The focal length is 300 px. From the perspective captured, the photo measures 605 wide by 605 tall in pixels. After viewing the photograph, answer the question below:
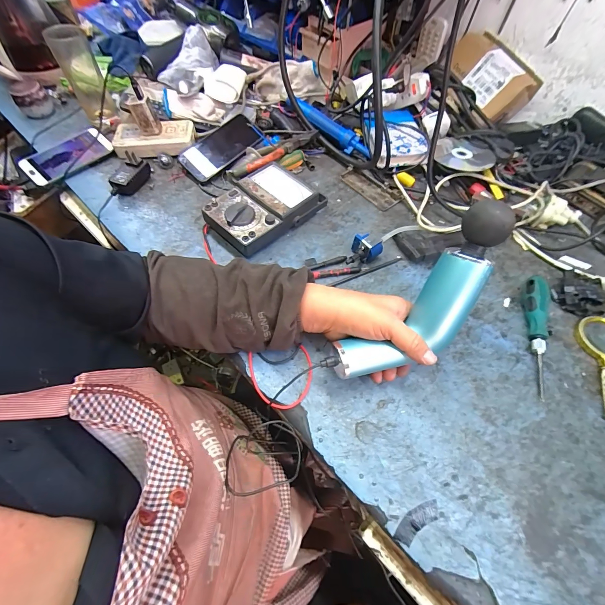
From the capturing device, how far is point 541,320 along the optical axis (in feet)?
1.40

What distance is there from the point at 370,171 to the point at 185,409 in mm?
524

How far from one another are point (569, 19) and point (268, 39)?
0.67 metres

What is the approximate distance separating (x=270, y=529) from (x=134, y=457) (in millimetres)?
246

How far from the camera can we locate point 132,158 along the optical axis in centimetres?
54.6

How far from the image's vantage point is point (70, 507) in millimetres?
192

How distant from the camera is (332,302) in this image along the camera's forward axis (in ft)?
1.15

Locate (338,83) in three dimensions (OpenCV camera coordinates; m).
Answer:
(0.078, -0.476, 0.662)

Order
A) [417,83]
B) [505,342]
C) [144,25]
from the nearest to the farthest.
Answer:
[505,342]
[417,83]
[144,25]

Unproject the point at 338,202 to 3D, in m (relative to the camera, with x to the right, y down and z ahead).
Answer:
(0.068, -0.187, 0.572)

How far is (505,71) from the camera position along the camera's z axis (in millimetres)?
579

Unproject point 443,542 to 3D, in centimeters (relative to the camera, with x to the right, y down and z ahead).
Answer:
(14.4, 24.4, 31.1)

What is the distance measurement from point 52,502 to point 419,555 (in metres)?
0.32

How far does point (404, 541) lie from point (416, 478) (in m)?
0.06

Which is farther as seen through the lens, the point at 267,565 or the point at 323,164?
the point at 323,164

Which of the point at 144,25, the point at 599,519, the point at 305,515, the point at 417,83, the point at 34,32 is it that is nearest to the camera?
the point at 599,519

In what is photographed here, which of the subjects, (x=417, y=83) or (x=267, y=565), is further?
(x=417, y=83)

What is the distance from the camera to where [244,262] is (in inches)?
15.55

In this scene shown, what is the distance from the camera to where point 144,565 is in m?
0.18

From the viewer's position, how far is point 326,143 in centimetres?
64.1

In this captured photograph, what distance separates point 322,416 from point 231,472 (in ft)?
0.41

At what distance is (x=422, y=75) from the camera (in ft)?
1.93

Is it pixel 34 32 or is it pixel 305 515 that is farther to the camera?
pixel 34 32
